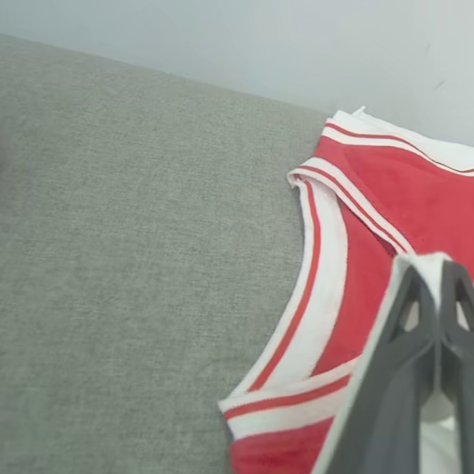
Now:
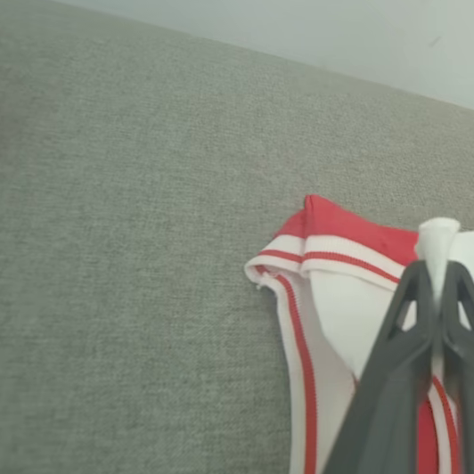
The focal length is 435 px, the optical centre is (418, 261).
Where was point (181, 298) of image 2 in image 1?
[164, 349]
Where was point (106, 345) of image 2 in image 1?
[89, 394]
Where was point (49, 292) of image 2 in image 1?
[41, 341]
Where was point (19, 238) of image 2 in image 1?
[17, 288]
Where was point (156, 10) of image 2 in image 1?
[173, 54]
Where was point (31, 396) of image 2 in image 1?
[15, 443]
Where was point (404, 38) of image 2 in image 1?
[409, 82]
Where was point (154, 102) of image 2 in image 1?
[158, 152]
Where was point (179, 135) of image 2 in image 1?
[178, 186]
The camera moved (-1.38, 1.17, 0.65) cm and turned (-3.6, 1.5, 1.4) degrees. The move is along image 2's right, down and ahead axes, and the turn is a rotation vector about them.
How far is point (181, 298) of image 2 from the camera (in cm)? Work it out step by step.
Match in image 1: (164, 349)
Lens distortion: small
Corrected for the turn = (164, 349) rotated by (3.6, -1.5, -1.4) degrees = (153, 328)
Parallax in y = 328 - 298 = 30 px
Pixels from centre = 328 - 261 = 67 px
Depth = (focal length * move down - pixels from centre * move ahead) / parallax = (435 * 1.17 - 67 * 0.65) / 30 = (508.95 - 43.55) / 30 = 465.4 / 30 = 15.5 cm
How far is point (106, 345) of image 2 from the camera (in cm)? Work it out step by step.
Match in image 1: (89, 394)
Lens distortion: too large to triangulate
Depth by eye ~ 13.3 cm
